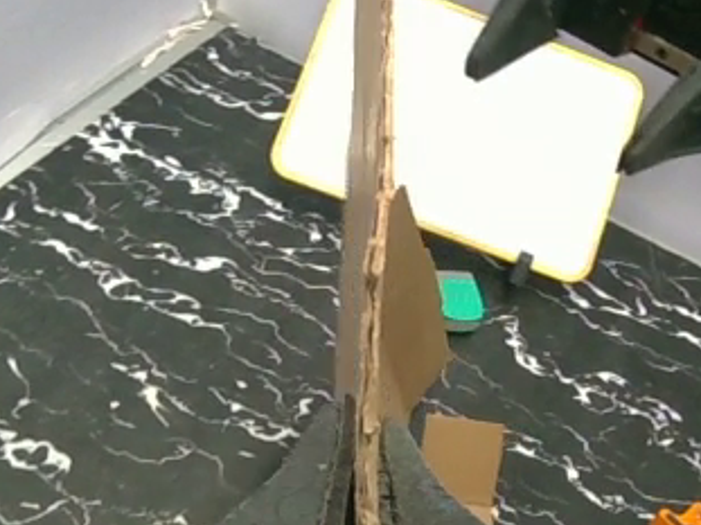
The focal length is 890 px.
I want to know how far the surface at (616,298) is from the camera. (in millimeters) The depth is 817 mm.
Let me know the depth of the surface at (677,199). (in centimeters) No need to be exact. Approximately 90 cm.
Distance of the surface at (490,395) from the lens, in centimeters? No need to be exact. The depth is 69 cm.
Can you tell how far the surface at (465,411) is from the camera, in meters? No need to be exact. Around 0.67 m.
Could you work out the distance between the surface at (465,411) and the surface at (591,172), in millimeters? It comes to 268 mm.
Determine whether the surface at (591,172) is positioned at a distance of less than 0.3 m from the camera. no
